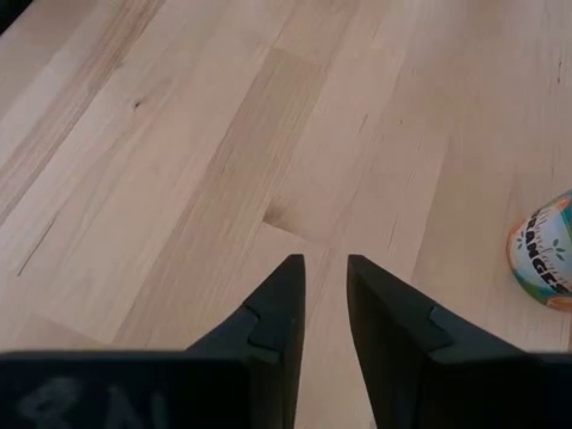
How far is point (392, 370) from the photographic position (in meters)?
0.074

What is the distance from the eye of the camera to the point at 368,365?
0.287 ft

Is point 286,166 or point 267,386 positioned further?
point 286,166

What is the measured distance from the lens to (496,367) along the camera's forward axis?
43 millimetres

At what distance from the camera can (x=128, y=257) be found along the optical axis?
0.224 meters

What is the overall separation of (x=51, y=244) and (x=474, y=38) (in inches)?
13.00

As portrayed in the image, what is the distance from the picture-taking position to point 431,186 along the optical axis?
0.814 feet

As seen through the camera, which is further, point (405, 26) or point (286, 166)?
point (405, 26)

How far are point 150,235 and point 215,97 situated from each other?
105 millimetres

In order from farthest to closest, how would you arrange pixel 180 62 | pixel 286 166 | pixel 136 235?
pixel 180 62, pixel 286 166, pixel 136 235

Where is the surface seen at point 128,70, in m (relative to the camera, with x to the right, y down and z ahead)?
(-0.111, -0.101, 0.273)

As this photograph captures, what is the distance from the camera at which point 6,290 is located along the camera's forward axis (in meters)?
0.215

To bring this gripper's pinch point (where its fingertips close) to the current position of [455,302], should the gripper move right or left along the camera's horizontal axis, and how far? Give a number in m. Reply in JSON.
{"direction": "right", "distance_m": 0.086}

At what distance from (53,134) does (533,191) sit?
316 mm

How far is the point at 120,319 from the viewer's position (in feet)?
0.691

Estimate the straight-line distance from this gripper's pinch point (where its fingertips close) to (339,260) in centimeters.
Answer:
12.0

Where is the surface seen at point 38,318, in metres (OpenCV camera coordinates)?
(-0.134, 0.057, 0.210)

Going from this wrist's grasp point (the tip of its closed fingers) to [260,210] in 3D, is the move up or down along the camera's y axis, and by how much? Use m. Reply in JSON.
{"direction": "up", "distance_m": 0.021}

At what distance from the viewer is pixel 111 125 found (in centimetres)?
25.6

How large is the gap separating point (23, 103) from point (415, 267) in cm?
27.6

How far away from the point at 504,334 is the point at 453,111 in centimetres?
15.1

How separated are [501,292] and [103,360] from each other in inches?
9.41

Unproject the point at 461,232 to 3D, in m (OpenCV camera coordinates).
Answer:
(0.109, 0.011, 0.237)

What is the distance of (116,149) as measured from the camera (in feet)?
0.819

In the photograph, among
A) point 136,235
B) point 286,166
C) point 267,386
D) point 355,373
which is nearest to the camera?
point 267,386

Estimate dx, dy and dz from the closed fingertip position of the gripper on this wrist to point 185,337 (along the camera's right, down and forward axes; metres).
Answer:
(-0.066, 0.048, 0.100)

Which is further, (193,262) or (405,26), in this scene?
(405,26)
